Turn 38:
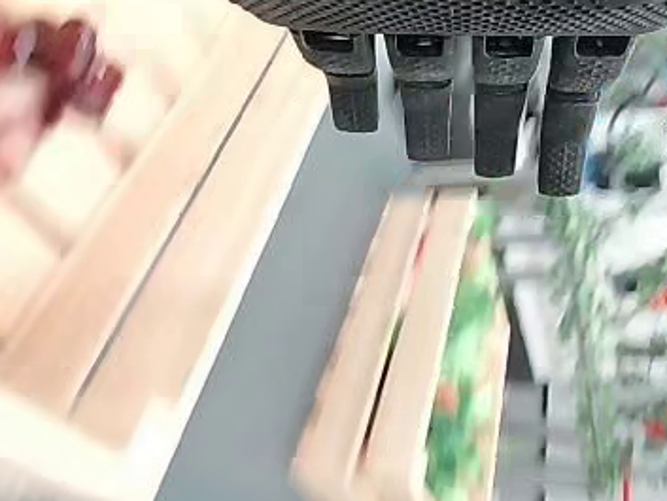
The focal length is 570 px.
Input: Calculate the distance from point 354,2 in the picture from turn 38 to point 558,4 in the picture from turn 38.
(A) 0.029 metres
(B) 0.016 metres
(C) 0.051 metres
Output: (A)
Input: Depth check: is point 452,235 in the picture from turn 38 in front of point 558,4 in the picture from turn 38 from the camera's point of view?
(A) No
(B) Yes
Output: (A)
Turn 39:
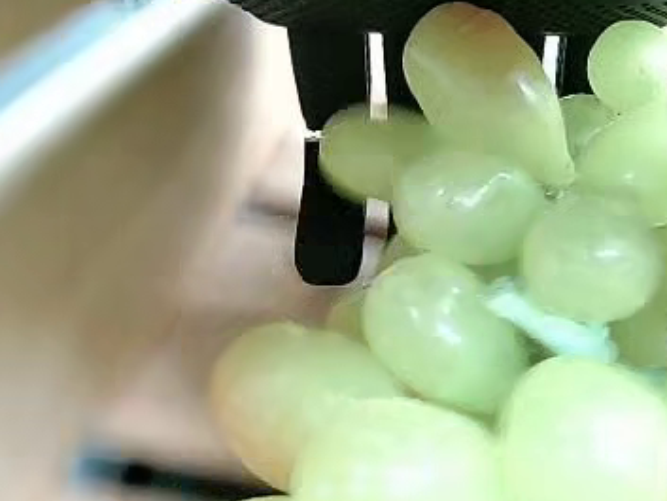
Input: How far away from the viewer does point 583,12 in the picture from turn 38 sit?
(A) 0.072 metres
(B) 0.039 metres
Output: (A)
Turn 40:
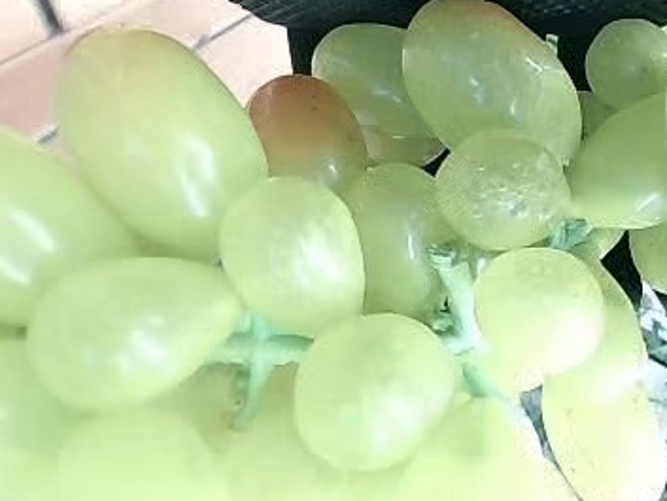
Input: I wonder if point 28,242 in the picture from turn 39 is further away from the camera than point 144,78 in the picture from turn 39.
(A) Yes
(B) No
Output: (B)
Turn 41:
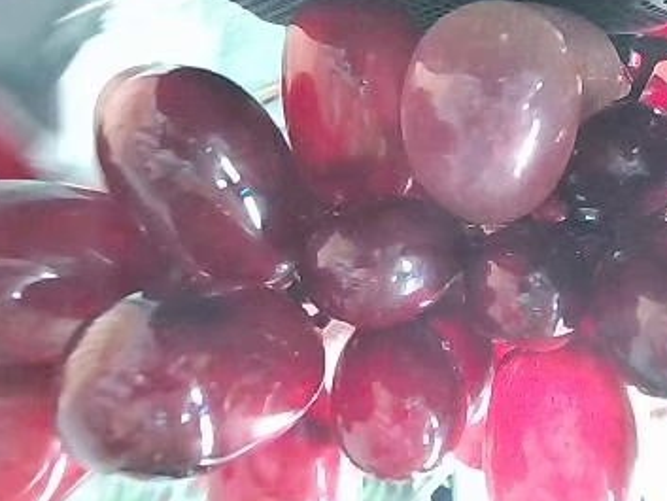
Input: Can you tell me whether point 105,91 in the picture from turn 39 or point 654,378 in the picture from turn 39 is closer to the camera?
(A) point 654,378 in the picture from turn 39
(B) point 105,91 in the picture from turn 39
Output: (A)
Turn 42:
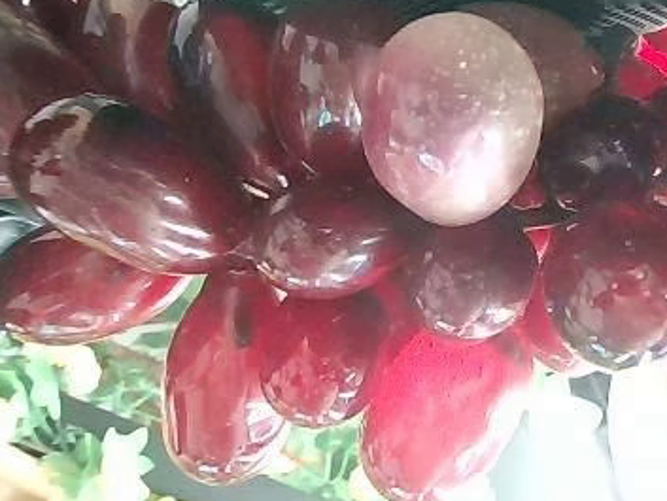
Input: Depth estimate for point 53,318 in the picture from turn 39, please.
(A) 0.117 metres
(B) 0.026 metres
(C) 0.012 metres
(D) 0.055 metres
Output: (A)
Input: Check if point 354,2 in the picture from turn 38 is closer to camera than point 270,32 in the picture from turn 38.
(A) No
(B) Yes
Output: (B)
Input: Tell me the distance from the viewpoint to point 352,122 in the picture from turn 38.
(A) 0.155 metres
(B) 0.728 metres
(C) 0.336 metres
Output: (A)
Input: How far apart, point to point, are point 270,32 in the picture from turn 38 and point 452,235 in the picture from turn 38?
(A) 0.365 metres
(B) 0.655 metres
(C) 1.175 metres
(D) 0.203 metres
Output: (A)
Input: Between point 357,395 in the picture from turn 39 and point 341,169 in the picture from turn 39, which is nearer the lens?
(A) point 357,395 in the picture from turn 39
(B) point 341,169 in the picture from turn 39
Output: (A)
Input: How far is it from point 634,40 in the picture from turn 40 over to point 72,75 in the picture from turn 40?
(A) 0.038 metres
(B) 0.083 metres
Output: (B)
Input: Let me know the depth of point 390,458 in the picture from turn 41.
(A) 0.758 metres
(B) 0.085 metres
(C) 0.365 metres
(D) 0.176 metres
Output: (B)
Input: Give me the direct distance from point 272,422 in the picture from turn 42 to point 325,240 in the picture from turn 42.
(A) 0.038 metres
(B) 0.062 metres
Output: (A)
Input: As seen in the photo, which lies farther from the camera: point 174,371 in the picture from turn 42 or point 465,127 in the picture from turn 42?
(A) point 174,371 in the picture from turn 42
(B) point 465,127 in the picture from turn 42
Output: (A)
